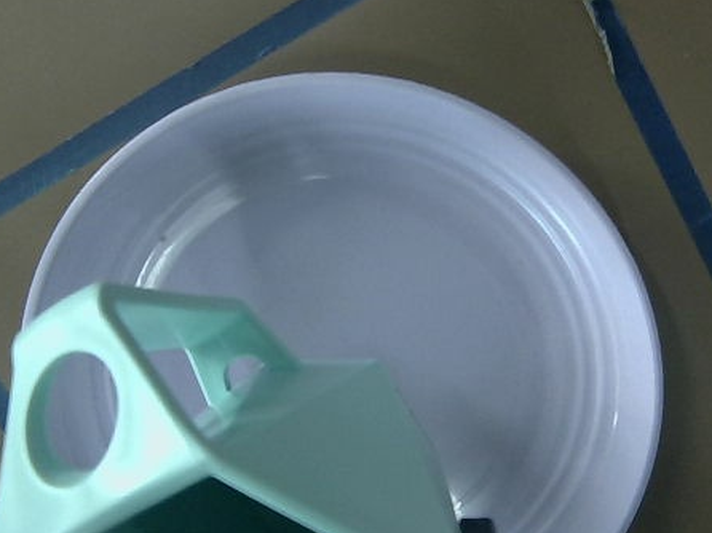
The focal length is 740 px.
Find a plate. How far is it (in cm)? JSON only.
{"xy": [391, 224], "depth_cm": 24.0}
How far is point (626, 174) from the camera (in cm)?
23.7
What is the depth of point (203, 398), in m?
0.246
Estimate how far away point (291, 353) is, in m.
0.245
